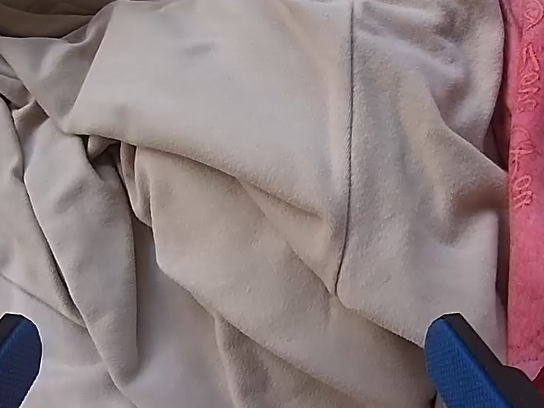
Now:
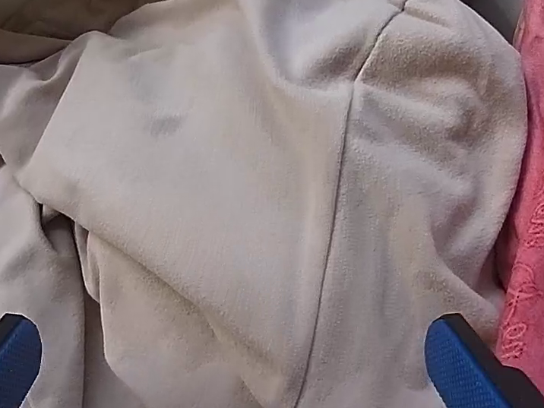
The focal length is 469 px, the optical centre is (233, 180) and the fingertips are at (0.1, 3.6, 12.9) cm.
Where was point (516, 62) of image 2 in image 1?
out of view
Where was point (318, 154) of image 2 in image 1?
[331, 48]
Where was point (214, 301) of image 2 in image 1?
[260, 170]
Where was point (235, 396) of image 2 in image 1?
[286, 267]
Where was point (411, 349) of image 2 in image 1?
[434, 204]
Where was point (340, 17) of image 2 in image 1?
out of view
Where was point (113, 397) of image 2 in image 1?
[166, 310]
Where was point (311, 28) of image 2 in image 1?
out of view
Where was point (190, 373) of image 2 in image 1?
[242, 252]
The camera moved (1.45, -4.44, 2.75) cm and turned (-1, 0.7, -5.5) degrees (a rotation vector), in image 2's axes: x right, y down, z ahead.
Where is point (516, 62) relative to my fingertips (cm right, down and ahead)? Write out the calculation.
Match in image 1: out of view, so can't triangulate
Estimated depth ≈ 16.2 cm
Right of the camera ≈ 11.6 cm
Down from the camera ≈ -4.8 cm
Offset = (right, down, depth) − fingertips = (11.6, -4.8, 16.2) − (0.1, 3.6, 12.9) = (11.5, -8.4, 3.3) cm
Would closing now pinch that exact spot? no
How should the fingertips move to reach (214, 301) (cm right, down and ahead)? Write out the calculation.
Match in image 1: (260, 170)
Lens distortion: small
Corrected for the turn = (260, 170) rotated by (1, -0.7, 5.5) degrees = (256, 164)
Parallax in y = 164 − 301 = -137 px
Pixels from centre = 164 − 180 = -16 px
Depth = (focal length × move down − pixels from centre × move ahead) ÷ parallax = (469 × (-4.44) − (-16) × 2.75) ÷ (-137) = (-2082.36 − (-44)) ÷ (-137) = -2038.36 ÷ (-137) = 14.9 cm
Right of the camera = (x − centre x) × depth ÷ focal length = (214 − 233) × 14.9 ÷ 469 = -0.6 cm
Down from the camera = (y − centre y) × depth ÷ focal length = (301 − 180) × 14.9 ÷ 469 = 3.8 cm
Offset = (right, down, depth) − fingertips = (-0.6, 3.8, 14.9) − (0.1, 3.6, 12.9) = (-0.7, 0.2, 2.0) cm
Would closing now pinch that exact spot? no
